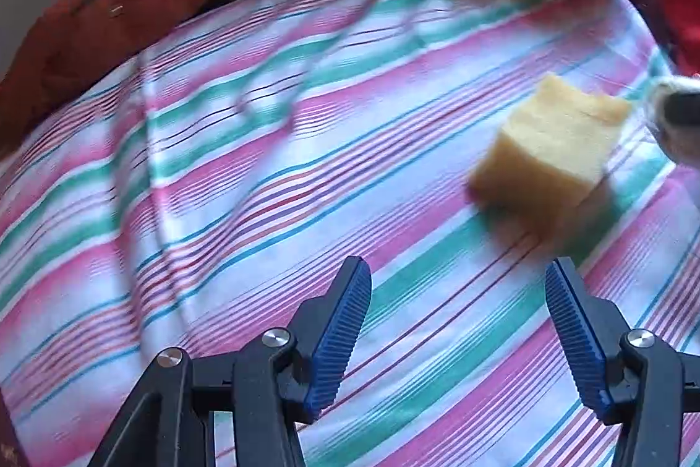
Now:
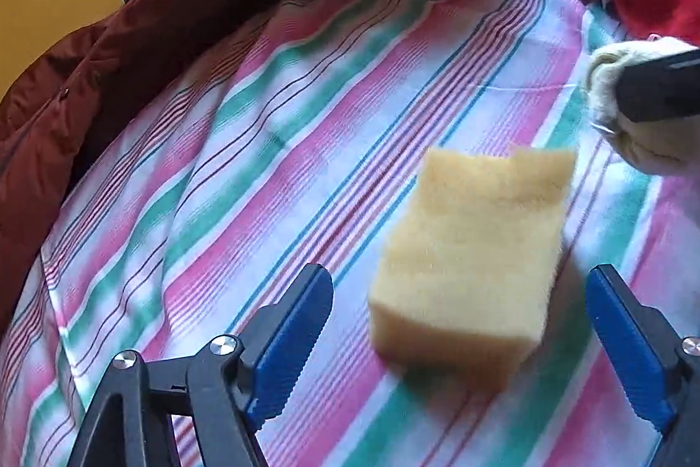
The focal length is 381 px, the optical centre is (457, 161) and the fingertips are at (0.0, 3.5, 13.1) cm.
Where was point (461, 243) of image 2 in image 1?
[558, 124]
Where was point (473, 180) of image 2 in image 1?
[572, 98]
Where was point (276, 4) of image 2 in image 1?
out of view
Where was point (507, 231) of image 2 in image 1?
[584, 129]
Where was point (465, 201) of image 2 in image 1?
[565, 106]
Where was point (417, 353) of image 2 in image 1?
[505, 187]
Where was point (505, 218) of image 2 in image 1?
[585, 123]
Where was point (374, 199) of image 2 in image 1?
[486, 100]
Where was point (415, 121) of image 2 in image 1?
[524, 67]
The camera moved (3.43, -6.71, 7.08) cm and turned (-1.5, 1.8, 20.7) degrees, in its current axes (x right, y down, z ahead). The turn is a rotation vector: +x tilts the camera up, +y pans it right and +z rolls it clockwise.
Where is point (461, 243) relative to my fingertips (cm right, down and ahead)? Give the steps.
In image 1: (558, 124)
Lens distortion: small
With the camera's turn undone = (558, 124) rotated by (1.5, -1.8, -20.7) degrees = (525, 83)
Shift in y = 83 - 243 = -160 px
Pixels from centre = 83 - 161 = -78 px
Depth = (focal length * move down - pixels from centre * move ahead) / shift = (381 * (-6.71) - (-78) * 7.08) / (-160) = (-2556.51 - (-552.24)) / (-160) = -2004.27 / (-160) = 12.5 cm
Right of the camera = (x - centre x) * depth / focal length = (461 - 457) * 12.5 / 381 = 0.1 cm
Down from the camera = (y - centre y) * depth / focal length = (243 - 161) * 12.5 / 381 = 2.7 cm
Offset = (right, down, depth) - fingertips = (0.1, 2.7, 12.5) - (0.0, 3.5, 13.1) = (0.1, -0.8, -0.6) cm
Between the fingers? yes
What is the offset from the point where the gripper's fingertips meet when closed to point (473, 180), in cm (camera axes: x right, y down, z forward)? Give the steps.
In image 1: (572, 98)
Lens distortion: small
With the camera's turn undone = (572, 98) rotated by (1.5, -1.8, -20.7) degrees = (529, 54)
Shift in y = 54 - 180 = -126 px
Pixels from centre = 54 - 161 = -107 px
Depth = (focal length * move down - pixels from centre * move ahead) / shift = (381 * (-6.71) - (-107) * 7.08) / (-126) = (-2556.51 - (-757.56)) / (-126) = -1798.95 / (-126) = 14.3 cm
Right of the camera = (x - centre x) * depth / focal length = (473 - 457) * 14.3 / 381 = 0.6 cm
Down from the camera = (y - centre y) * depth / focal length = (180 - 161) * 14.3 / 381 = 0.7 cm
Offset = (right, down, depth) - fingertips = (0.6, 0.7, 14.3) - (0.0, 3.5, 13.1) = (0.6, -2.8, 1.2) cm
Between the fingers? no
